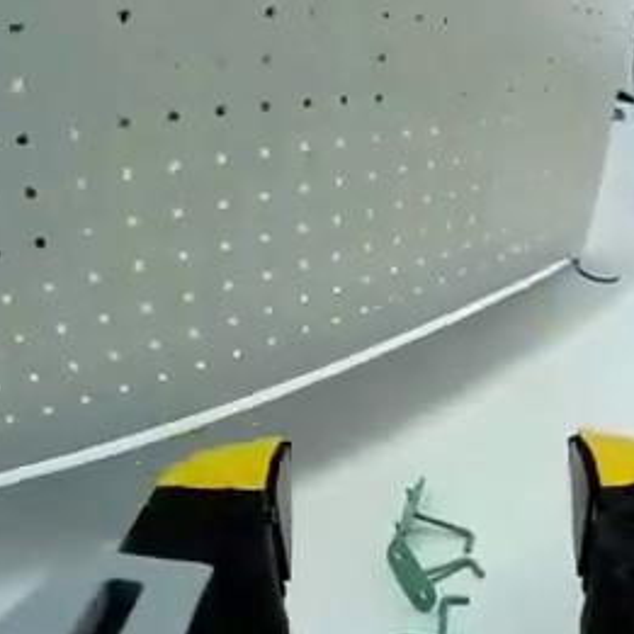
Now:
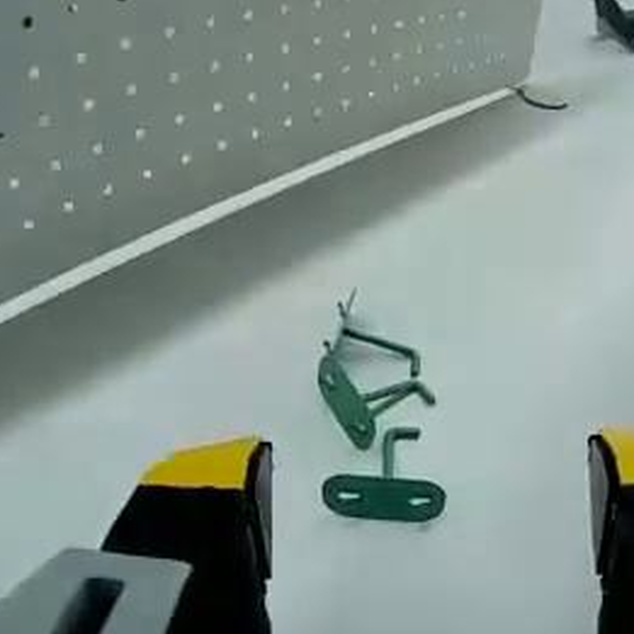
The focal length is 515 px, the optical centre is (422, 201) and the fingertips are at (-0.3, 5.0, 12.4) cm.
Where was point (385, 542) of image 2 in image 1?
out of view
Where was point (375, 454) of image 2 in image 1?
[433, 617]
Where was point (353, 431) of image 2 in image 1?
[416, 598]
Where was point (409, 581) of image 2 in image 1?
out of view
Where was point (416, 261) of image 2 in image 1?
[474, 448]
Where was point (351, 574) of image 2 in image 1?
out of view
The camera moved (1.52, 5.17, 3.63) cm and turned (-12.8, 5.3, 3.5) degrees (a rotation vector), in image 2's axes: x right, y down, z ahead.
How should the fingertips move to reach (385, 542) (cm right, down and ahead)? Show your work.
In image 1: out of view, so can't triangulate
Depth ~ 16.0 cm
Right of the camera ~ -1.4 cm
Down from the camera ~ 12.6 cm
From the fingertips = (right, down, depth) - fingertips = (-1.4, 12.6, 16.0) - (-0.3, 5.0, 12.4) = (-1.1, 7.6, 3.6) cm
Between the fingers? no
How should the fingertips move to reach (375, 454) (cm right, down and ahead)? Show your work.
In image 1: (433, 617)
Lens distortion: too large to triangulate
Depth ~ 19.3 cm
Right of the camera ~ -1.9 cm
Down from the camera ~ 10.4 cm
From the fingertips = (right, down, depth) - fingertips = (-1.9, 10.4, 19.3) - (-0.3, 5.0, 12.4) = (-1.6, 5.4, 6.9) cm
Between the fingers? no
